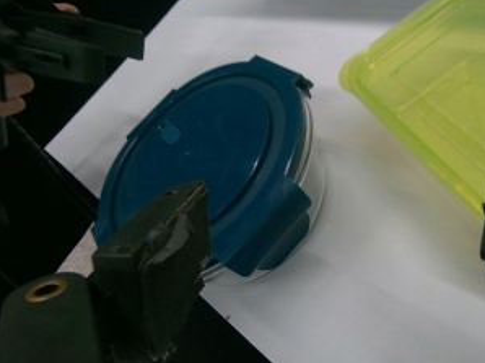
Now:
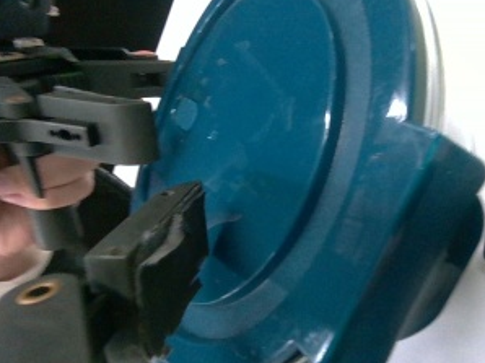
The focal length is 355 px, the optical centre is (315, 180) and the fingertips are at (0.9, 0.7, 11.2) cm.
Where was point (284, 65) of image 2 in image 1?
[238, 131]
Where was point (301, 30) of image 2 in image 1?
[253, 115]
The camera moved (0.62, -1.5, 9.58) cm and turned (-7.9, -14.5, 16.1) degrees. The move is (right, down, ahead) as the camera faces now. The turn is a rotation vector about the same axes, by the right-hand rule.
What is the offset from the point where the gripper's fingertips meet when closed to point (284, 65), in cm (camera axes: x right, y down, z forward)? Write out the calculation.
In image 1: (238, 131)
Lens distortion: small
Without the rotation = (238, 131) rotated by (7.9, 14.5, -16.1) degrees = (310, 93)
Shift in y = 93 − 65 = 28 px
Pixels from centre = 93 − 180 = -87 px
Depth = (focal length × move down − pixels from centre × move ahead) / shift = (355 × (-1.5) − (-87) × 9.58) / 28 = (-532.5 − (-833.46)) / 28 = 300.96 / 28 = 10.7 cm
Right of the camera = (x − centre x) × depth / focal length = (284 − 315) × 10.7 / 355 = -0.9 cm
Down from the camera = (y − centre y) × depth / focal length = (65 − 180) × 10.7 / 355 = -3.5 cm
From the fingertips = (right, down, depth) − fingertips = (-0.9, -3.5, 10.7) − (0.9, 0.7, 11.2) = (-1.8, -4.2, -0.5) cm
Is that point where the fingertips would close? no
